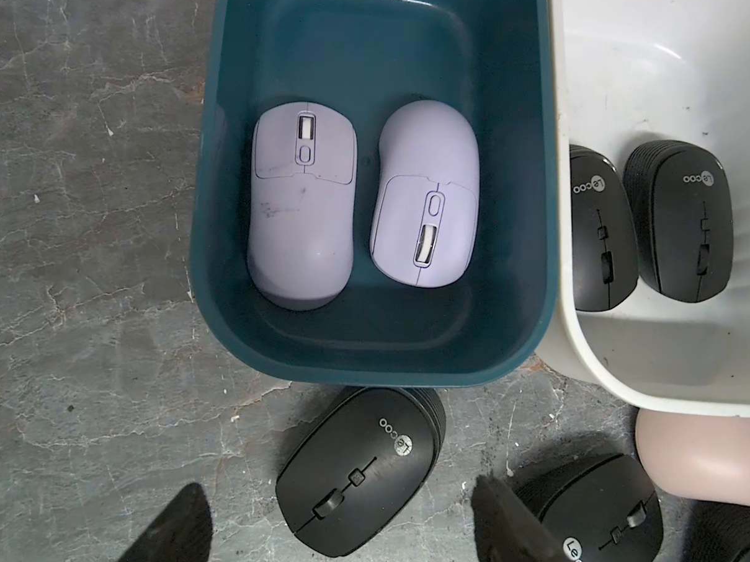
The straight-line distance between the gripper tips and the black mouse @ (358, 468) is 11.5 centimeters.
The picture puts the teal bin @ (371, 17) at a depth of 27.3 centimeters.
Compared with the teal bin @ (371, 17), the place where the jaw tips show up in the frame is lower.
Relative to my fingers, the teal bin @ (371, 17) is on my right.
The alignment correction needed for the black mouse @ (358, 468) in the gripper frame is 0.8 centimeters right and 8.2 centimeters down.
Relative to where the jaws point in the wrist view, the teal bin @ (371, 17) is 10.8 centimeters up.
